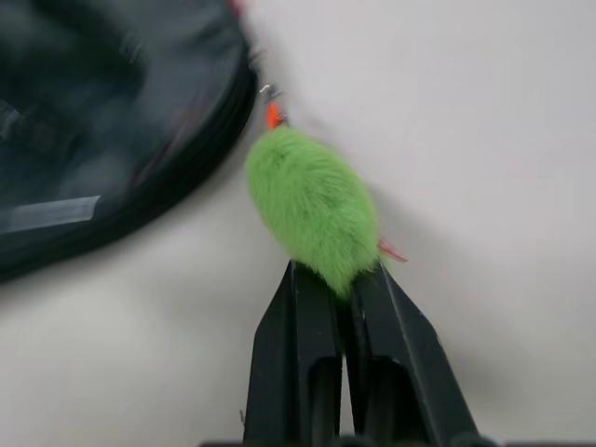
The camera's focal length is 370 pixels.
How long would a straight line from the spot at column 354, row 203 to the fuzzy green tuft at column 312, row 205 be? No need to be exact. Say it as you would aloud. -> one centimetre
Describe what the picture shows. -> A black gripper is at a fuzzy bright green object with a small orange part at its far end, above a pale surface with a dark, black-rimmed item at the upper left.
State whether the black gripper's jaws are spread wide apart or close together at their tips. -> Close together
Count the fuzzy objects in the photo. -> There is one fuzzy object.
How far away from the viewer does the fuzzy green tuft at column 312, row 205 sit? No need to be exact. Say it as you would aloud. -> eight centimetres
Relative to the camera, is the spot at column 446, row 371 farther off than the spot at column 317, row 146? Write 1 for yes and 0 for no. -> 0
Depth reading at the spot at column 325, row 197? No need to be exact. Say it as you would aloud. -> eight centimetres
